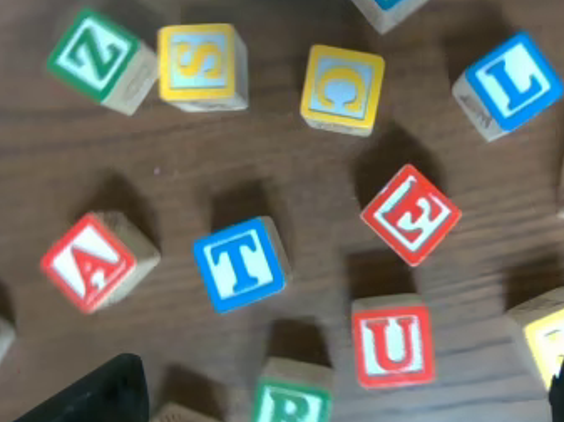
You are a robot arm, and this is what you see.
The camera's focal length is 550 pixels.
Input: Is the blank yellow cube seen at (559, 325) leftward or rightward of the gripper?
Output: right
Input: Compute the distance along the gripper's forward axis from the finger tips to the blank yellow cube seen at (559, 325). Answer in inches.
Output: roughly 3.9 inches
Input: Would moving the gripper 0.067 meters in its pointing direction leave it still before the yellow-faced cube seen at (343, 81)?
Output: yes
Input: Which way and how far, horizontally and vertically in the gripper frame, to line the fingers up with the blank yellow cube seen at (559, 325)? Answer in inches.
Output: right: 3.3 inches, then down: 2.7 inches
